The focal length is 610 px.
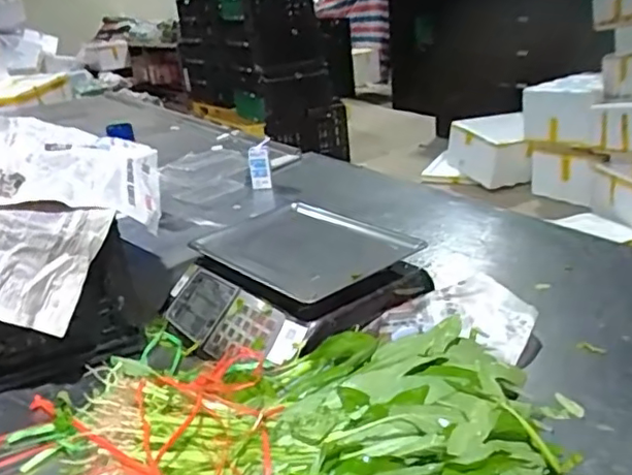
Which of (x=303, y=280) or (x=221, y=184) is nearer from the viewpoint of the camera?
(x=303, y=280)

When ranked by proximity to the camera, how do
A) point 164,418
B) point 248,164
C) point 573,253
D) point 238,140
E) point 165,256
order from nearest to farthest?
point 164,418
point 573,253
point 165,256
point 248,164
point 238,140

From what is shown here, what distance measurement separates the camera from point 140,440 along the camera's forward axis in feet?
1.876

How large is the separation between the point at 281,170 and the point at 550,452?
1.328 metres

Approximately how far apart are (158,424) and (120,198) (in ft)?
1.384

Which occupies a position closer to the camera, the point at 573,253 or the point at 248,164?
the point at 573,253

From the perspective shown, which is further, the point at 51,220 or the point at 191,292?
the point at 191,292

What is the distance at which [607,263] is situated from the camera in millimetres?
1093

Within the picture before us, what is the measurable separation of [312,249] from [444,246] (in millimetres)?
313

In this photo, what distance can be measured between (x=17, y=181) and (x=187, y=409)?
0.477 meters

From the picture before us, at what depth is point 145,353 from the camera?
968 mm

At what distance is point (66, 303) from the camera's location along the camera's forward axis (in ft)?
2.757

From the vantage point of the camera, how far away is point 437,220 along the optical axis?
4.481 ft

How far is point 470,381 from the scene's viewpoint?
69.5 centimetres

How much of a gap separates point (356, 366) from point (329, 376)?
0.118 feet

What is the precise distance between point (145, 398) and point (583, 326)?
2.086 ft

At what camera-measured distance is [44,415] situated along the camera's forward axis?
2.726 ft

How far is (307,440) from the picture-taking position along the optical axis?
61.0 centimetres

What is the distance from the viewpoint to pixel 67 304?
2.761 feet

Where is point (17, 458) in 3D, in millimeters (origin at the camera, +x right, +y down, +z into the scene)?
(-364, 269, 746)

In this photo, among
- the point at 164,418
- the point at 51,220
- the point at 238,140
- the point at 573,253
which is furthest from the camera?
the point at 238,140

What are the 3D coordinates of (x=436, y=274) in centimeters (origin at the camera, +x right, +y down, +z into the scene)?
(22.6, 6.9, 114.8)

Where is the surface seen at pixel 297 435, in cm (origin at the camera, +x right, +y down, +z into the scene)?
(-1.9, 19.7, 61.2)
